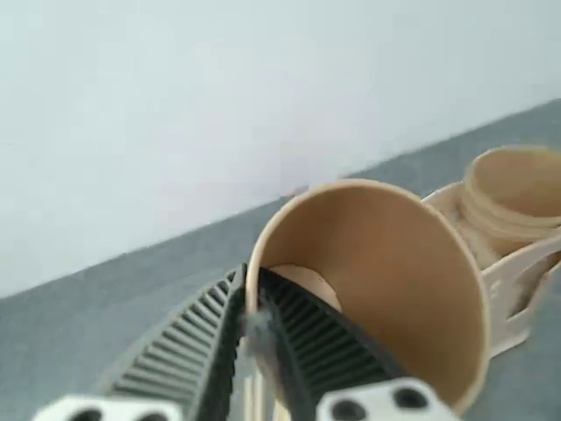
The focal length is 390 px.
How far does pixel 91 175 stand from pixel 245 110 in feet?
0.655

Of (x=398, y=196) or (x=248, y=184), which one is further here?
(x=248, y=184)

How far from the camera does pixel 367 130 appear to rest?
0.564m

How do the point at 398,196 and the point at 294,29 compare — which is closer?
the point at 398,196

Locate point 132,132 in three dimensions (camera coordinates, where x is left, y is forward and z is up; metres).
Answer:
(0.168, 0.456, 0.090)

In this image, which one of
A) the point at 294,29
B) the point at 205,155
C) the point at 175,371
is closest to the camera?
the point at 175,371

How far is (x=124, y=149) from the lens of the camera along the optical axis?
0.465 meters

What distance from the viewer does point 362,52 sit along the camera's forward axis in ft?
1.614

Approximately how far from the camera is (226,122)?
48.6cm

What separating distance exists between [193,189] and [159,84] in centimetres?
14.3

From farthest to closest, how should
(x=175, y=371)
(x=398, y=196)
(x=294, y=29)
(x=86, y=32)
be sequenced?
(x=294, y=29) > (x=86, y=32) > (x=398, y=196) > (x=175, y=371)

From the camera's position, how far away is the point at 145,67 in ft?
1.377

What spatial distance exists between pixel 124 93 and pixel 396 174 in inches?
15.05

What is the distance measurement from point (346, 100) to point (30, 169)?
1.277 feet

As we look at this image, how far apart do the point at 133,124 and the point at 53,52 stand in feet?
0.333

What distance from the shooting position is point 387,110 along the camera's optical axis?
556 millimetres

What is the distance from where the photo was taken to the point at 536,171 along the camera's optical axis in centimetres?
29.1

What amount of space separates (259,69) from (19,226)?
1.125 feet

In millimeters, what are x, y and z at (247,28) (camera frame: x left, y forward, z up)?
(34, 431, 198)

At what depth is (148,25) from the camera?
15.70 inches

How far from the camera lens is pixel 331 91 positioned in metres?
0.510

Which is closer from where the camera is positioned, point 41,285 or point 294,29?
point 294,29

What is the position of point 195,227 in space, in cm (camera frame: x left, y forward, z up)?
(11.9, 56.4, -2.3)
